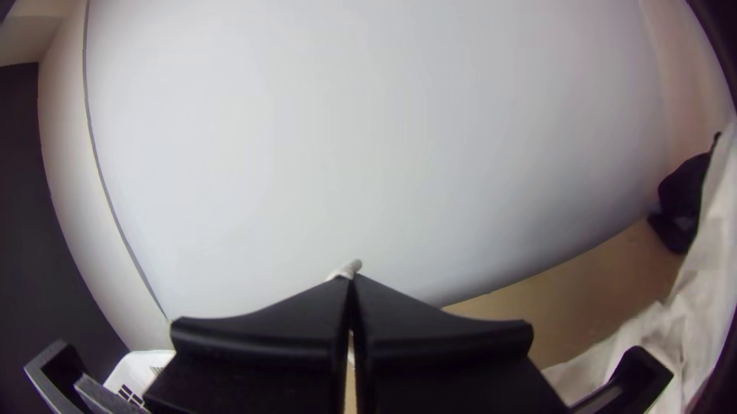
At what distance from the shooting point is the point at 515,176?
459mm

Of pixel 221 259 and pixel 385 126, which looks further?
pixel 221 259

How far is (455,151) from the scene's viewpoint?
45.8 centimetres

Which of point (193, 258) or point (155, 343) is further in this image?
point (155, 343)

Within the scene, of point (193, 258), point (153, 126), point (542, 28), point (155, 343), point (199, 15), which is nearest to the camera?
point (542, 28)

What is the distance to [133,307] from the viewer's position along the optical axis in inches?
27.32

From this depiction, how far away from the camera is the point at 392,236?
515mm

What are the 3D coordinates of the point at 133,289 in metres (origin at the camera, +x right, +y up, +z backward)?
(-0.749, -0.269, -0.662)

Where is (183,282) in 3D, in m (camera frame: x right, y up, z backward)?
(-0.459, -0.196, -0.612)

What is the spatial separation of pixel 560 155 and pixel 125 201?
111.3 centimetres

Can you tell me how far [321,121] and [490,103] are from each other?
32.4 cm

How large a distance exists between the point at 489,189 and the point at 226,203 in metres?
0.543

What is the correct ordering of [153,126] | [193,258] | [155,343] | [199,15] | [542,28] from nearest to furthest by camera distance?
[542,28], [199,15], [153,126], [193,258], [155,343]

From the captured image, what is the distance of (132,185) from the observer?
0.539 meters

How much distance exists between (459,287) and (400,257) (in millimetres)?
161

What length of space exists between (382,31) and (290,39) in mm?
173

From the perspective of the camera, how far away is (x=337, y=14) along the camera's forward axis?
0.396 metres

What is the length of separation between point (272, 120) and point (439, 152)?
319 mm

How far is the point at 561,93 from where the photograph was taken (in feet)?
1.288

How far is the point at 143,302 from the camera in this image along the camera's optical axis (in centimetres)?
67.5

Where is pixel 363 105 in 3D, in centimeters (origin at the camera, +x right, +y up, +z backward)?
(2.5, 19.1, -44.7)

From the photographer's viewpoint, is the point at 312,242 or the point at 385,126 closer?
the point at 385,126

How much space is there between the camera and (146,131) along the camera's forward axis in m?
0.489
